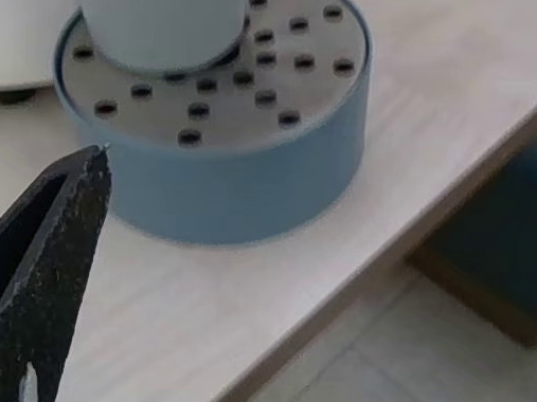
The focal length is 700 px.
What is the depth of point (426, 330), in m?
1.07
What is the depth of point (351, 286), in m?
0.26
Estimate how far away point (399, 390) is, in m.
1.00
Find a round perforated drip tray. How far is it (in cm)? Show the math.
Location: (239, 106)
Edge pixels: (75, 111), (362, 23)
Size in the image = √((362 − 75)² + (111 − 23)²) = 300 px
Actual size ≈ 11.7 cm
Depth = focal length × actual size ÷ size in the image = 700 × 11.7 ÷ 300 = 27.3 cm
